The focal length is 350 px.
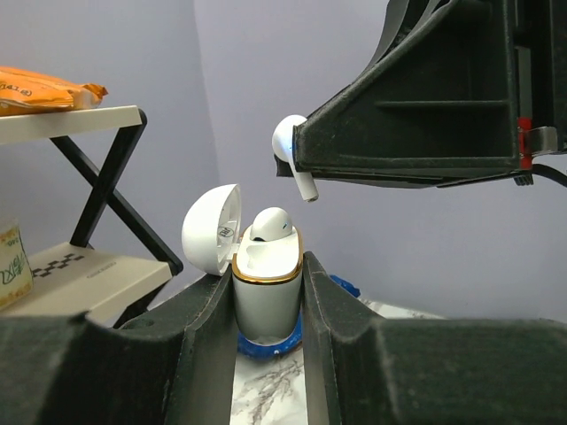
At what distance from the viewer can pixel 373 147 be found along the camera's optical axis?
119 mm

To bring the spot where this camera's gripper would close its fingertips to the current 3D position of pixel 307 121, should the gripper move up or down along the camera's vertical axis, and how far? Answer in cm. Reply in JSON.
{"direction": "up", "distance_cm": 5.0}

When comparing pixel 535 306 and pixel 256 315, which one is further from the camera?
pixel 535 306

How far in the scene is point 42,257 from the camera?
0.529 meters

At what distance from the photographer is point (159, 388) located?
0.185 ft

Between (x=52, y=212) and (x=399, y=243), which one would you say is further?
(x=399, y=243)

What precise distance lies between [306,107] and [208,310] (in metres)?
0.702

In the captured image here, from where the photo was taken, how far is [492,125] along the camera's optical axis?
12.8 cm

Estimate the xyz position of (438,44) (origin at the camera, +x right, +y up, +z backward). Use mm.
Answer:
(57, 64, -129)

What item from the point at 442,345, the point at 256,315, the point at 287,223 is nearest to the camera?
the point at 442,345

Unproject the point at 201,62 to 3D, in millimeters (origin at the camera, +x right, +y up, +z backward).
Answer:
(-205, 376, -840)

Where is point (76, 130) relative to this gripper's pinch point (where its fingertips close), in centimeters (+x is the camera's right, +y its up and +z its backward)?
(-19.8, 10.3, -18.7)

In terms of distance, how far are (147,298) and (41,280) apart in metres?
0.139

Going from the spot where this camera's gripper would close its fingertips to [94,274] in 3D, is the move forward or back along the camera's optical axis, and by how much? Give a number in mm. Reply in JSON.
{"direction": "forward", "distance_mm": 311}

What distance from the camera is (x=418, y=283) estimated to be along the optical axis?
0.728 meters

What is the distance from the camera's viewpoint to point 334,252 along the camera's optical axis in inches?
32.12

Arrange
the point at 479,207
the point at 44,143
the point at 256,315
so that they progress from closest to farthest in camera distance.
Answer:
the point at 256,315
the point at 44,143
the point at 479,207

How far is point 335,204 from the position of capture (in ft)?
2.538

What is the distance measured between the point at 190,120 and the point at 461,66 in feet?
2.561

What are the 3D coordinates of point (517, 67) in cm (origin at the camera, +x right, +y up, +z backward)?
(8.5, 5.4, -12.5)

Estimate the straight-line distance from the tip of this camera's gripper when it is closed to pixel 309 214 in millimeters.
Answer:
674

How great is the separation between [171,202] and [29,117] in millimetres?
519

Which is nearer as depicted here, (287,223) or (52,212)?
(287,223)

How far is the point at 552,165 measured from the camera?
549 millimetres

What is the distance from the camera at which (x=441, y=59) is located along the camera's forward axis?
0.128 meters

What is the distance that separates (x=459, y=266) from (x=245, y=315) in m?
0.667

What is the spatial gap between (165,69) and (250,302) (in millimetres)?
784
